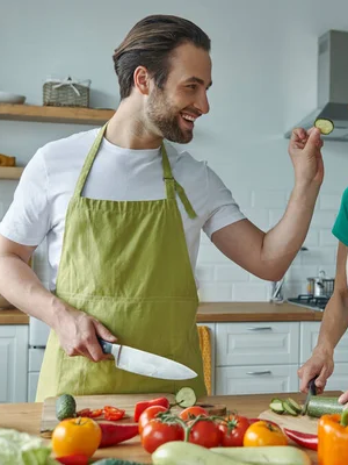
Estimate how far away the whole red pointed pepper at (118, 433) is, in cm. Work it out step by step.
Endpoints: (101, 434), (138, 432)
Real span ~ 7.5 cm
Apparent span = sqrt((138 - 101)**2 + (434 - 432)**2) = 37 px
Focal length ~ 720 px
Depth = focal length * real span / apparent span = 720 * 7.5 / 37 = 145.9 cm
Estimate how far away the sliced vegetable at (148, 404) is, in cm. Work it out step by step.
Endpoints: (133, 417), (169, 400)
Real span ~ 9.0 cm
Apparent span = sqrt((169 - 133)**2 + (417 - 400)**2) = 40 px
Depth = focal length * real span / apparent span = 720 * 9.0 / 40 = 162.0 cm
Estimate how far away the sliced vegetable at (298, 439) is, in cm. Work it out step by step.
Endpoints: (283, 431), (317, 438)
Real span ~ 7.1 cm
Apparent span = sqrt((317 - 283)**2 + (438 - 431)**2) = 35 px
Depth = focal length * real span / apparent span = 720 * 7.1 / 35 = 146.1 cm
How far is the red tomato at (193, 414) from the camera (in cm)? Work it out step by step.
Endpoints: (179, 416), (206, 410)
Real span ~ 5.9 cm
Apparent span = sqrt((206 - 179)**2 + (416 - 410)**2) = 28 px
Depth = focal length * real span / apparent span = 720 * 5.9 / 28 = 151.7 cm
